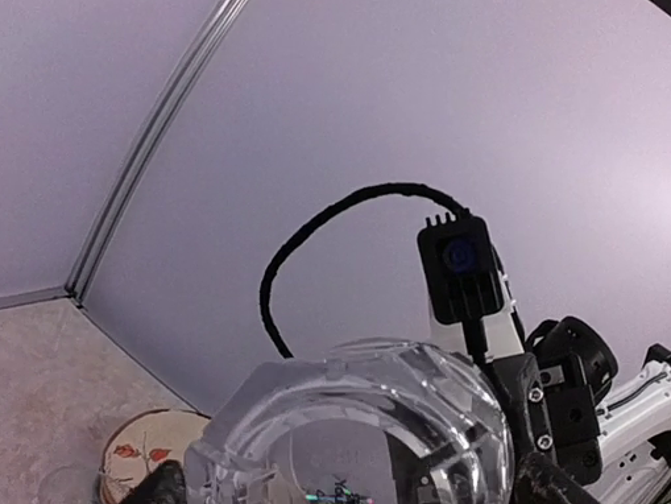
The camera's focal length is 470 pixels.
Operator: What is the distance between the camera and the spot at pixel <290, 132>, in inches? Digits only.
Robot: 26.3
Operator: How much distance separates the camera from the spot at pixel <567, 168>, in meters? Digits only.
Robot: 0.591
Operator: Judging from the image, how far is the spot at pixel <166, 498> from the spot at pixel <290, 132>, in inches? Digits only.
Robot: 24.7
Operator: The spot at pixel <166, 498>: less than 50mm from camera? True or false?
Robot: False
